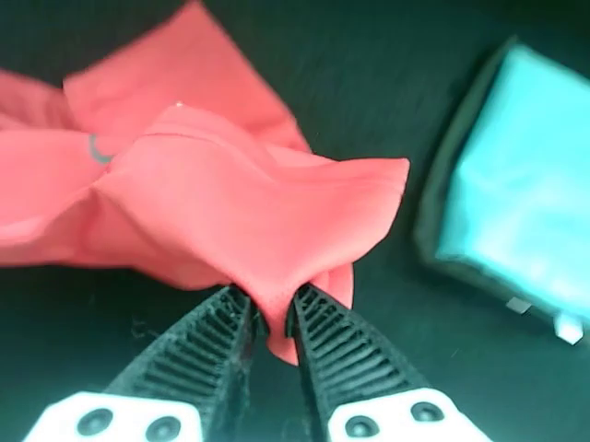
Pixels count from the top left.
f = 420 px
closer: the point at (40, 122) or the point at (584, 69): the point at (40, 122)
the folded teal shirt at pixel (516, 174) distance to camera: 264 mm
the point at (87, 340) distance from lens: 287 mm
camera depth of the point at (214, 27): 289 mm
